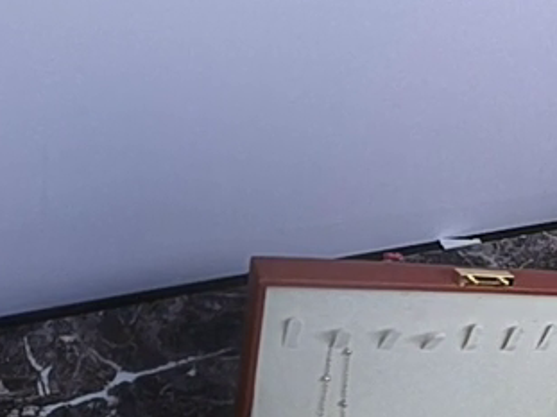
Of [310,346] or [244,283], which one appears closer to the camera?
[310,346]

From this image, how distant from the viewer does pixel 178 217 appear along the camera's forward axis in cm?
57.4

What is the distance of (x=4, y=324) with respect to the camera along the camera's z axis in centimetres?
51.2

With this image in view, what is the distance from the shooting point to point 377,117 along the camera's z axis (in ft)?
2.018

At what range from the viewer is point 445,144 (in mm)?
682

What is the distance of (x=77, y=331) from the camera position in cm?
52.0

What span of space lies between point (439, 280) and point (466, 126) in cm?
43.0

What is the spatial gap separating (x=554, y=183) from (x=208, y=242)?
523 mm

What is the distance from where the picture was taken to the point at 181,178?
550 mm

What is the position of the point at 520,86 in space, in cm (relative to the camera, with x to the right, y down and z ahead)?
(28.6, -14.9, 68.6)

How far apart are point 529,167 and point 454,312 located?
53.5 centimetres

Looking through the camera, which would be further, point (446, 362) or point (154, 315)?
point (154, 315)

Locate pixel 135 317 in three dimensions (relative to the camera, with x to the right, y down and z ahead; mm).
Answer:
(-132, 100, 549)

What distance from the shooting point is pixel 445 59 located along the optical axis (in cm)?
61.2

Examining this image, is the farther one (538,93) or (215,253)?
(538,93)

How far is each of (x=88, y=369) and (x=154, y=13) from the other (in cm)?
29.5

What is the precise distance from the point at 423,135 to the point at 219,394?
356 millimetres

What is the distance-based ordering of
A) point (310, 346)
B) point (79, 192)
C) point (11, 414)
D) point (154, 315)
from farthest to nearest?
point (154, 315)
point (79, 192)
point (11, 414)
point (310, 346)

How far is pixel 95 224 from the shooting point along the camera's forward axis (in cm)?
53.5

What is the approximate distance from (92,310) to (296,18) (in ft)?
1.051

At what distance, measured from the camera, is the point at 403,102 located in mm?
620

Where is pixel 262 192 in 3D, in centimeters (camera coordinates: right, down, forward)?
(-1.6, -1.6, 60.3)

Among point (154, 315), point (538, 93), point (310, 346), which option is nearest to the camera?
point (310, 346)
